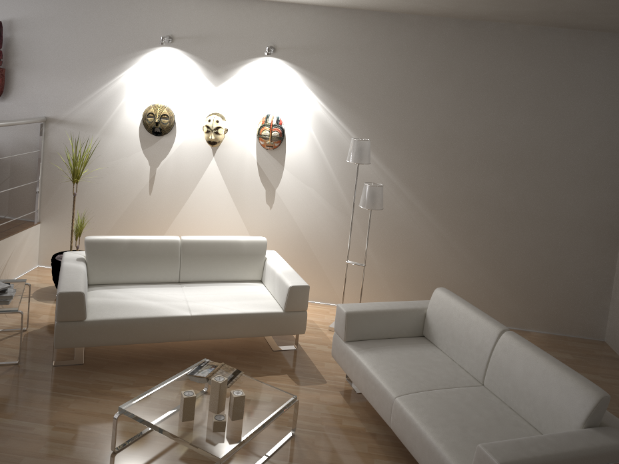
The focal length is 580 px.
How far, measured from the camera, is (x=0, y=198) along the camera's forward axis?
228 inches

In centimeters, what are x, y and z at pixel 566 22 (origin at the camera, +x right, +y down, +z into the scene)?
(213, -172, 465)

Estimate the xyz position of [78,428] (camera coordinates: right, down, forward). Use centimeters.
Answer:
(-132, 111, 355)

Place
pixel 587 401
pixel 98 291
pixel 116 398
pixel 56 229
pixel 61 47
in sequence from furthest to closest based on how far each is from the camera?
pixel 56 229
pixel 61 47
pixel 98 291
pixel 116 398
pixel 587 401

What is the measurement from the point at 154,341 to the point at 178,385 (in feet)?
2.25

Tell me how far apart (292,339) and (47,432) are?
6.55 ft

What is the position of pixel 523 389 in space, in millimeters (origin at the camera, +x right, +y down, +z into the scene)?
(1175, 849, 3399)

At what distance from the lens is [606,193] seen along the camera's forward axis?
5.32 meters

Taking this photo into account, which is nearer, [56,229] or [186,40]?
[186,40]

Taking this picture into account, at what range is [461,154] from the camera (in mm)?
5329

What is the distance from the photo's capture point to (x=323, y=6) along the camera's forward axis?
5093 mm

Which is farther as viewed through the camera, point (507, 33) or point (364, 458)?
point (507, 33)

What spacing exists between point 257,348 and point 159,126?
225 cm

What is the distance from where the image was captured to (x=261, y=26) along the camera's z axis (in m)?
5.18

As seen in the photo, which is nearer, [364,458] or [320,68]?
[364,458]

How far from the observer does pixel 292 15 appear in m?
5.13

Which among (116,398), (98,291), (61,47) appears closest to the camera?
(116,398)

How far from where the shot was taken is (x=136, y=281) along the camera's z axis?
4.67m

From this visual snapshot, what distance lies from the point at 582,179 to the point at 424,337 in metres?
2.29

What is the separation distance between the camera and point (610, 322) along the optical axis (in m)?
5.56

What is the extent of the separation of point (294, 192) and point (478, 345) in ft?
7.81

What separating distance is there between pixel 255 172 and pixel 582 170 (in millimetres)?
2995

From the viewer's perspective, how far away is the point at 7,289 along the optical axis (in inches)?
162
